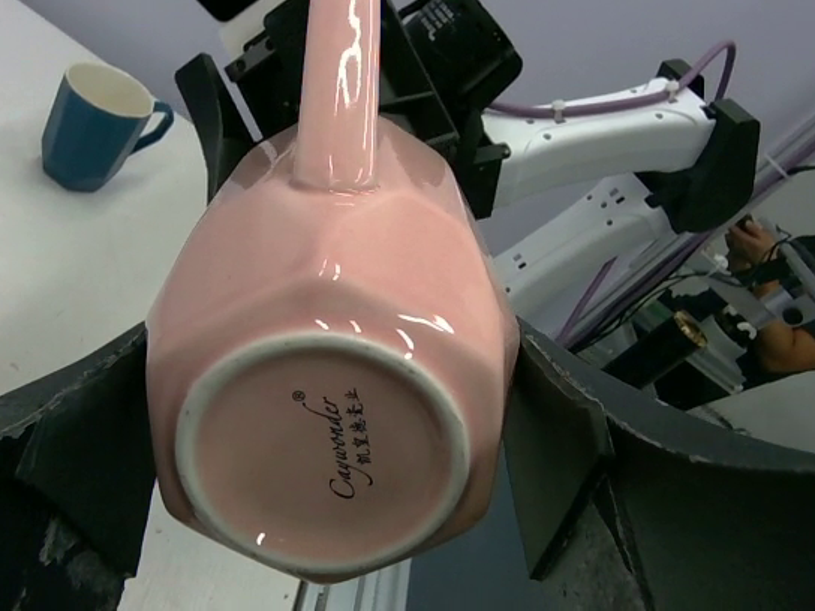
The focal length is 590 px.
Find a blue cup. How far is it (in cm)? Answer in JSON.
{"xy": [95, 125], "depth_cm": 52.9}
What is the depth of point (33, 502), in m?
0.082
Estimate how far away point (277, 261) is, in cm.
9.0
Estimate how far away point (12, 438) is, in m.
0.078
